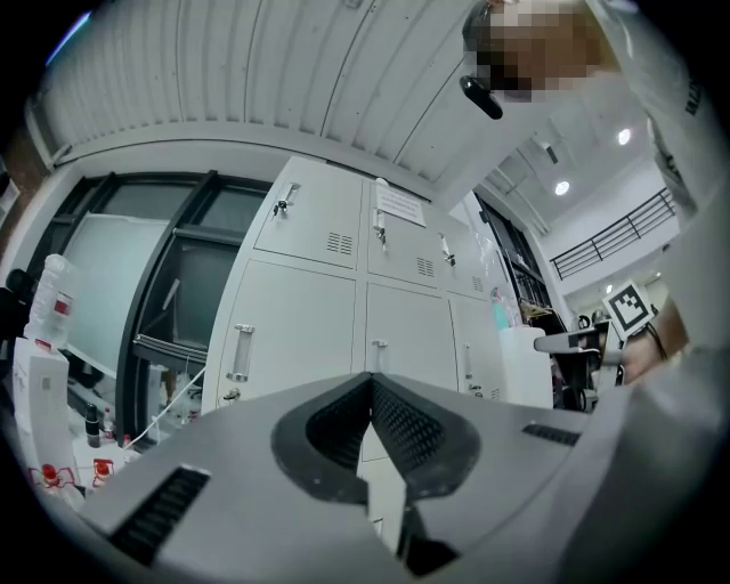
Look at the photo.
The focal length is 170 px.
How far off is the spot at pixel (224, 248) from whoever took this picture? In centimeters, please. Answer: 102.2
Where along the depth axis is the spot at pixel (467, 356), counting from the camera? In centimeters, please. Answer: 49.5
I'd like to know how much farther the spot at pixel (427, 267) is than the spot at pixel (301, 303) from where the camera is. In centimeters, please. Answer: 19.9
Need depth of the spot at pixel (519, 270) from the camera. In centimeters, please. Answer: 301.4
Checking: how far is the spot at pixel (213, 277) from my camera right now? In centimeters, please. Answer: 96.8
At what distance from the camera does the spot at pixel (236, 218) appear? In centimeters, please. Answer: 121.5
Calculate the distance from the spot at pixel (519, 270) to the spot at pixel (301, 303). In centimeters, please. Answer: 437.5
